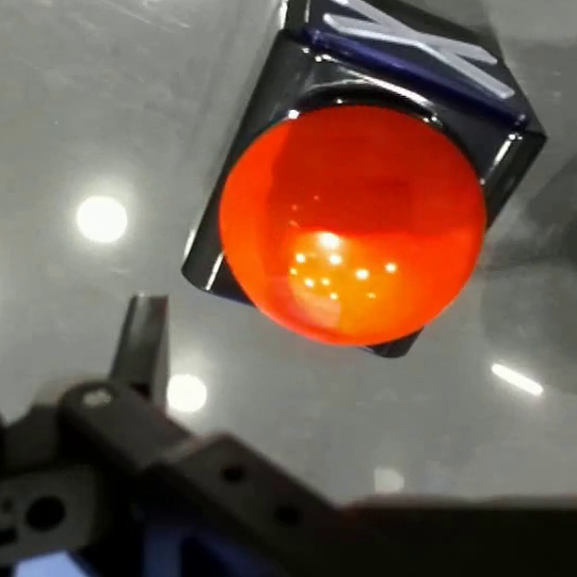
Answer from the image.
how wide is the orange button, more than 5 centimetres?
Yes.
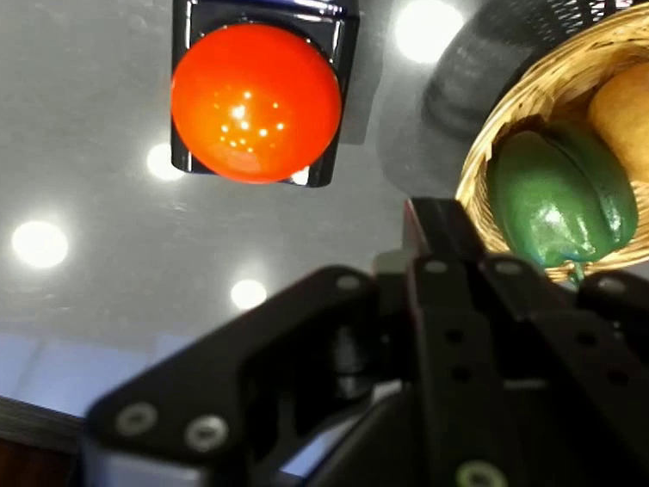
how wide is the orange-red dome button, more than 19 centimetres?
No.
